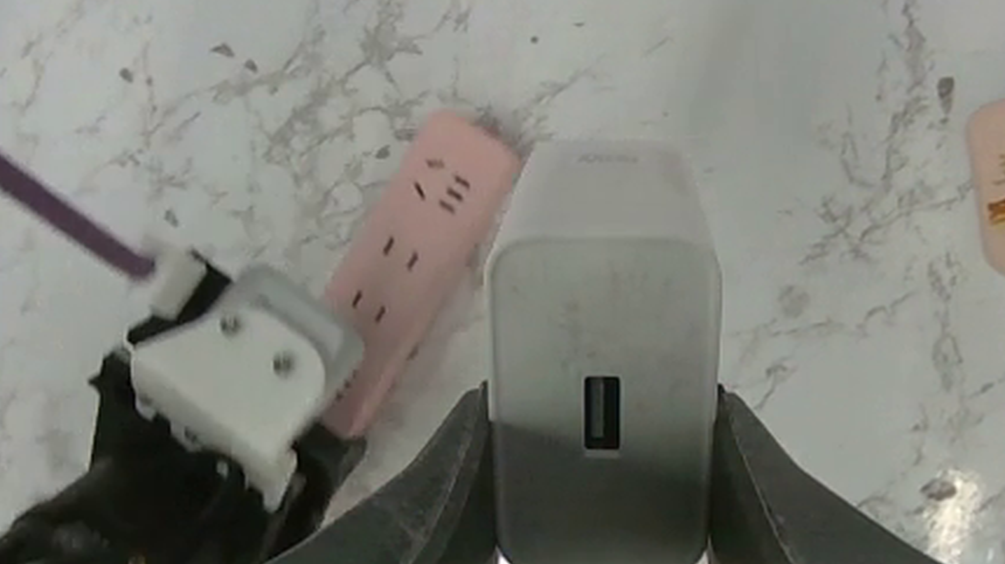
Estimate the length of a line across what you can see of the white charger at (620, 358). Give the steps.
Physical size ≈ 3.0 cm
Edges: (491, 358), (718, 358)
Apparent size = 718 - 491 = 227 px
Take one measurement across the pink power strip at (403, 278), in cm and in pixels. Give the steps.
Physical size ≈ 5.0 cm
Edges: (351, 247), (443, 302)
Apparent size = √((443 - 351)² + (302 - 247)²) = 107 px
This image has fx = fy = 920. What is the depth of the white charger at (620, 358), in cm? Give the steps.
Distance from the camera = focal length · physical size / apparent size = 920 · 3.0 / 227 = 12.2 cm
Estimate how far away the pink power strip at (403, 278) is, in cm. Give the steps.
Distance from the camera = focal length · physical size / apparent size = 920 · 5.0 / 107 = 43.0 cm
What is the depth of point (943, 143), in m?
0.376
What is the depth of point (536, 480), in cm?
13.1
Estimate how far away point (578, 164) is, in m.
0.146
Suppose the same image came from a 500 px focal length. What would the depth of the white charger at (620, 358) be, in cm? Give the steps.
Distance from the camera = focal length · physical size / apparent size = 500 · 3.0 / 227 = 6.6 cm
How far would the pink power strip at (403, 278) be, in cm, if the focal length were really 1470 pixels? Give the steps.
Distance from the camera = focal length · physical size / apparent size = 1470 · 5.0 / 107 = 68.7 cm
